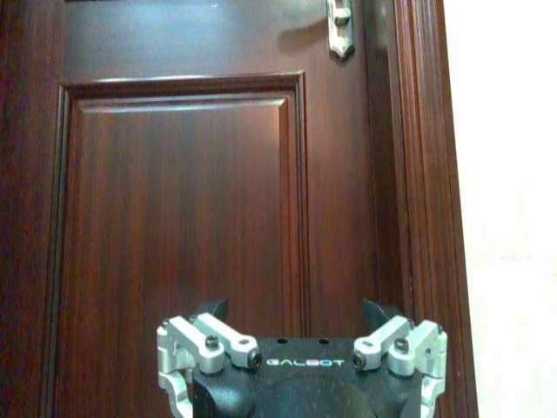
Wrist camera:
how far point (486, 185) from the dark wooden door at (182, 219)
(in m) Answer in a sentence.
A straight line from point (486, 185) to the dark wooden door at (182, 219) would be 0.465 m long.
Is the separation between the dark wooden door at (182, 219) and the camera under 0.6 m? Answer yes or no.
yes
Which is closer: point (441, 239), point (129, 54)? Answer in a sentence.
Looking at point (441, 239) and point (129, 54), what sits nearer the lens is point (441, 239).
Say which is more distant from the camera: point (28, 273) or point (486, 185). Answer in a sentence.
In this photo, of point (28, 273) and point (486, 185), the more distant one is point (28, 273).
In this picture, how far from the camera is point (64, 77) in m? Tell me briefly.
The camera's distance to point (64, 77) comes out to 0.506 m.
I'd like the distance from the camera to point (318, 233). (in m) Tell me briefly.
Looking through the camera, point (318, 233) is about 0.481 m away.
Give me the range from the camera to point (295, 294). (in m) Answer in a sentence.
From the viewpoint of this photo, point (295, 294) is 0.472 m away.
